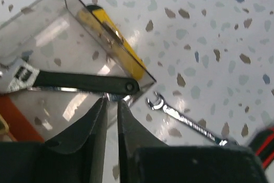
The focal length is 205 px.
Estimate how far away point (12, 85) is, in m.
0.248
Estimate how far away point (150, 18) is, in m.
0.311
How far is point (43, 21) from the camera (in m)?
0.289
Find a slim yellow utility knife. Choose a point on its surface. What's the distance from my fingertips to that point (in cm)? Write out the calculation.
Where the fingertips would meet: pixel (112, 103), depth ~ 14.8 cm
Slim yellow utility knife: pixel (120, 47), depth ~ 24.9 cm
Forward = object depth - fingertip depth = 24.9 - 14.8 = 10.1 cm
Right of the fingertips ~ 0.4 cm
Down from the fingertips ~ -5.2 cm
Total distance = sqrt(forward**2 + right**2 + down**2) = sqrt(10.1**2 + 0.4**2 + (-5.2)**2) = 11.4 cm
